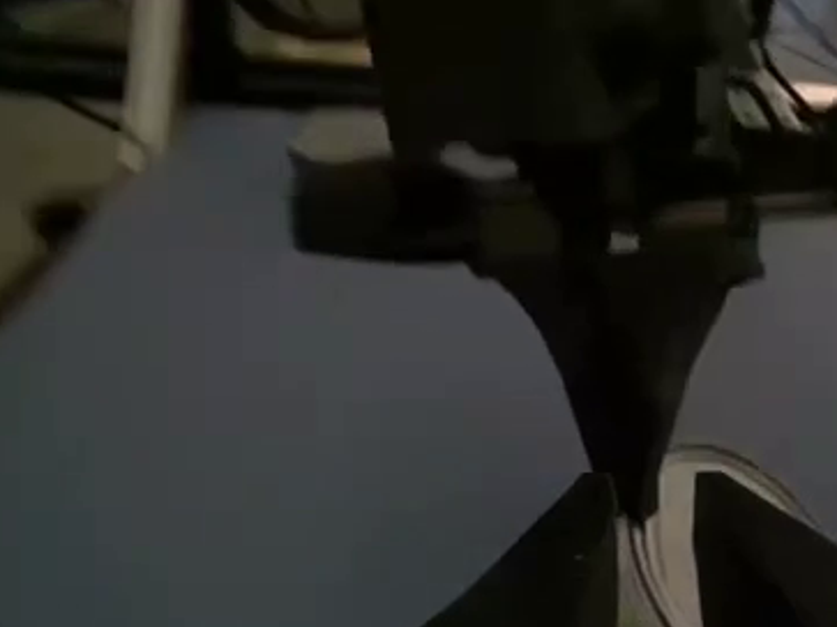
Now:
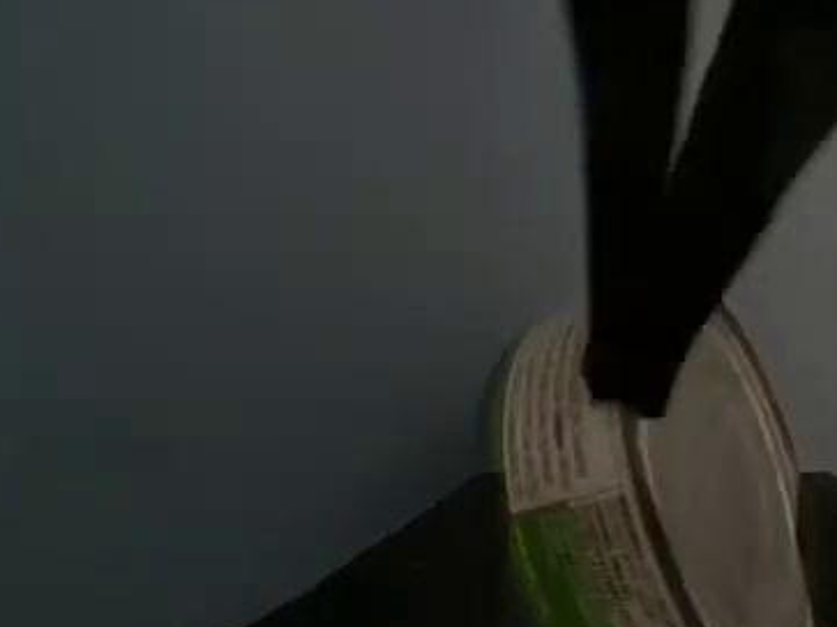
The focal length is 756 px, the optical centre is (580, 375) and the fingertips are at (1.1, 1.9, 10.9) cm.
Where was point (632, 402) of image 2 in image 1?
[627, 512]
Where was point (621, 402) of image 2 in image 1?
[626, 514]
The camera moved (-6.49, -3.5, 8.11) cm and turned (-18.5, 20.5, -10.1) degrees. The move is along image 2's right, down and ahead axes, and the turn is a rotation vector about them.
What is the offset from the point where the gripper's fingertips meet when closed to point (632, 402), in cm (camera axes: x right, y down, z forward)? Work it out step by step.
In image 1: (627, 512)
Lens distortion: small
Corrected for the turn = (627, 512) rotated by (18.5, -20.5, 10.1) degrees = (345, 246)
Shift in x = 345 - 632 = -287 px
Pixels from centre = 345 - 580 = -235 px
Depth = (focal length × move right - pixels from centre × move ahead) / shift = (756 × (-6.49) - (-235) × 8.11) / (-287) = (-4906.44 - (-1905.85)) / (-287) = -3000.59 / (-287) = 10.5 cm
Right of the camera = (x - centre x) × depth / focal length = (632 - 580) × 10.5 / 756 = 0.7 cm
Down from the camera = (y - centre y) × depth / focal length = (402 - 375) × 10.5 / 756 = 0.4 cm
Offset = (right, down, depth) - fingertips = (0.7, 0.4, 10.5) - (1.1, 1.9, 10.9) = (-0.4, -1.5, -0.4) cm
Would closing now pinch that exact spot? maybe
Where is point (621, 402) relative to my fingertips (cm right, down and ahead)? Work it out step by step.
In image 1: (626, 514)
Lens distortion: small
Corrected for the turn = (626, 514) rotated by (18.5, -20.5, 10.1) degrees = (344, 248)
Shift in x = 344 - 621 = -277 px
Pixels from centre = 344 - 580 = -236 px
Depth = (focal length × move right - pixels from centre × move ahead) / shift = (756 × (-6.49) - (-236) × 8.11) / (-277) = (-4906.44 - (-1913.96)) / (-277) = -2992.48 / (-277) = 10.8 cm
Right of the camera = (x - centre x) × depth / focal length = (621 - 580) × 10.8 / 756 = 0.6 cm
Down from the camera = (y - centre y) × depth / focal length = (402 - 375) × 10.8 / 756 = 0.4 cm
Offset = (right, down, depth) - fingertips = (0.6, 0.4, 10.8) - (1.1, 1.9, 10.9) = (-0.5, -1.5, -0.1) cm
Would closing now pinch that exact spot? maybe
